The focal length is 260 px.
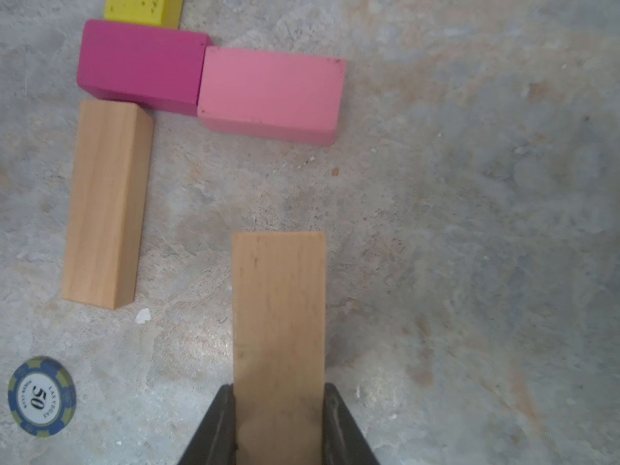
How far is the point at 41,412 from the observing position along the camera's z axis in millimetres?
122

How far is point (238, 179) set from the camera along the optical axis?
12.7 centimetres

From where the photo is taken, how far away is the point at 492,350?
126mm

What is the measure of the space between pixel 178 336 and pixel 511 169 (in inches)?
6.75

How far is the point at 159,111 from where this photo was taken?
0.419ft

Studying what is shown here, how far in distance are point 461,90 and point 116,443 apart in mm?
237

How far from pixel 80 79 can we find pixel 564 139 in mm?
217

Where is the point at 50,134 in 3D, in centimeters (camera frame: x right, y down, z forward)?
(-14.3, -5.0, 12.8)

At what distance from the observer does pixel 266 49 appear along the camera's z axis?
0.421ft

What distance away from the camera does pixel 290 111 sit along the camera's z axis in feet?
0.37

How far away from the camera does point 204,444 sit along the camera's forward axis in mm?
61

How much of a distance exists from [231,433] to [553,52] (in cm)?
18.6

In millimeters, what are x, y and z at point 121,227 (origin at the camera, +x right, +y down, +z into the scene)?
(-90, -2, 114)

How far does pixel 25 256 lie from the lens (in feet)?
0.41
